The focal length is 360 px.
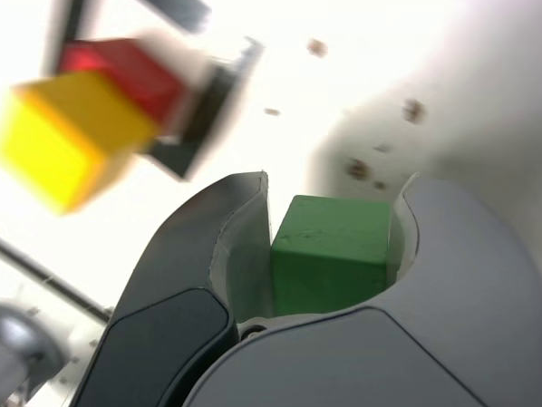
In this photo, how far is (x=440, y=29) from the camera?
153 millimetres

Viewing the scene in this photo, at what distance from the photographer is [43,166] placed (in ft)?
0.455

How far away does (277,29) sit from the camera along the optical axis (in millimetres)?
170

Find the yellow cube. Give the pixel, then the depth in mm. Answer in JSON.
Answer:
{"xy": [67, 140], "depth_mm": 132}

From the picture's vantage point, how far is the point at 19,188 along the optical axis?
10.64 inches

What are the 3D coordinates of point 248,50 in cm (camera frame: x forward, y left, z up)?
(17.8, 1.1, 7.7)

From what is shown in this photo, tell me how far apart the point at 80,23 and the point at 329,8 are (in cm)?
13.7

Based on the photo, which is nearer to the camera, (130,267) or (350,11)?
(350,11)

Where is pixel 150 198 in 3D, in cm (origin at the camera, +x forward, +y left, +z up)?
(24.0, 8.2, 0.3)

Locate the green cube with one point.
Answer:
(334, 253)

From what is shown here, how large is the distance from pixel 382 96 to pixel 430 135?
30 millimetres

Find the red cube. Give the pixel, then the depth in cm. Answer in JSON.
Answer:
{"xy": [117, 68], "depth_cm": 16.3}

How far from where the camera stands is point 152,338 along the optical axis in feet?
0.216

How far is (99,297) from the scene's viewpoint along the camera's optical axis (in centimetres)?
30.8

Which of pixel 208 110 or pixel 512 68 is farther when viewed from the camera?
pixel 208 110

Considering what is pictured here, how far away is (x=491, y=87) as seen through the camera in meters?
0.158

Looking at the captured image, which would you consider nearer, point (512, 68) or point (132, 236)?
point (512, 68)

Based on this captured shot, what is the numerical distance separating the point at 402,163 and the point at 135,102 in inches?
5.32

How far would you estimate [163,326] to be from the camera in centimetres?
6.8

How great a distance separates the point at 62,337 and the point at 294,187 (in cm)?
31.1
